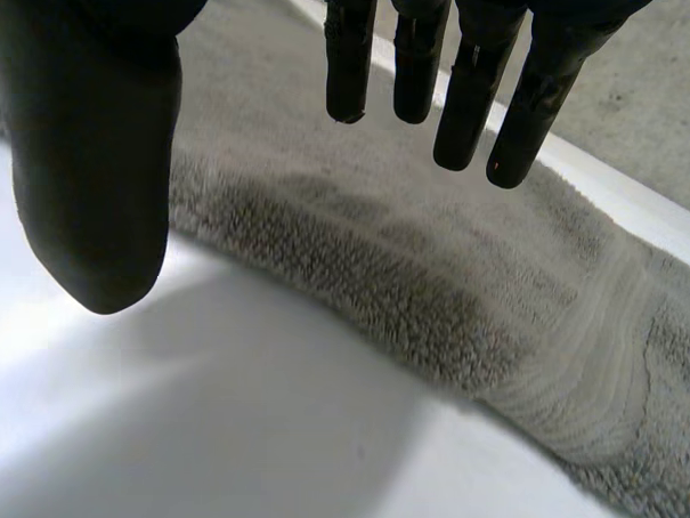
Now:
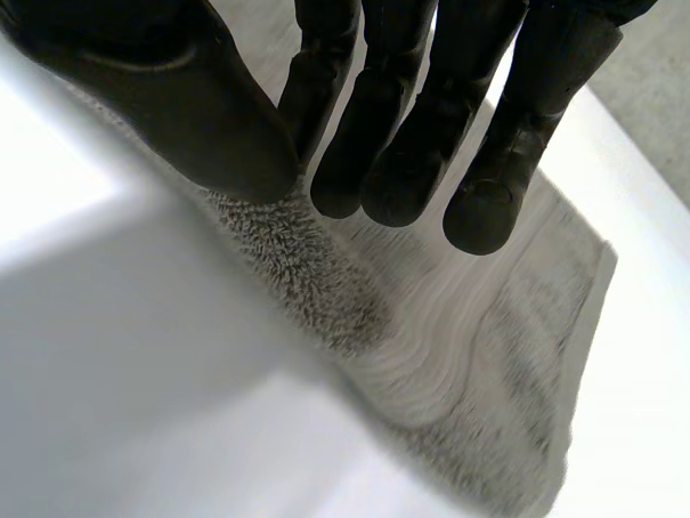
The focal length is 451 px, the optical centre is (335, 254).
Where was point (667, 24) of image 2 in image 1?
[665, 94]
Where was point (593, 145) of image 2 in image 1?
[644, 214]
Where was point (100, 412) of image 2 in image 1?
out of view
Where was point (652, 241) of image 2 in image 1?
out of view
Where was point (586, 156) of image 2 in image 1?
[645, 226]
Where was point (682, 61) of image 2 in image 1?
out of view
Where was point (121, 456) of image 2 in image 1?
out of view
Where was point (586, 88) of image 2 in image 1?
[608, 166]
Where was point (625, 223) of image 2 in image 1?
out of view
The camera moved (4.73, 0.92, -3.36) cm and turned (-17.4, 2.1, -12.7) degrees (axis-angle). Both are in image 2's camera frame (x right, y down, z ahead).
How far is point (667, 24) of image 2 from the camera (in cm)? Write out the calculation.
Same point in image 1: (665, 94)
Lens distortion: small
With the camera's turn undone = (665, 94) rotated by (17.4, -2.1, 12.7) degrees = (730, 16)
Parallax in x = 730 - 667 = 63 px
Pixels from centre = 730 - 335 = 395 px
Depth = (focal length * move right - pixels from centre * move ahead) / parallax = (451 * 4.73 - 395 * (-3.36)) / 63 = (2133.23 - (-1327.2)) / 63 = 3460.43 / 63 = 54.9 cm
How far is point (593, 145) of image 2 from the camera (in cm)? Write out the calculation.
Same point in image 1: (644, 214)
Lens distortion: small
With the camera's turn undone = (644, 214) rotated by (17.4, -2.1, 12.7) degrees = (652, 144)
Parallax in x = 652 - 593 = 59 px
Pixels from centre = 652 - 335 = 317 px
Depth = (focal length * move right - pixels from centre * move ahead) / parallax = (451 * 4.73 - 317 * (-3.36)) / 59 = (2133.23 - (-1065.12)) / 59 = 3198.35 / 59 = 54.2 cm
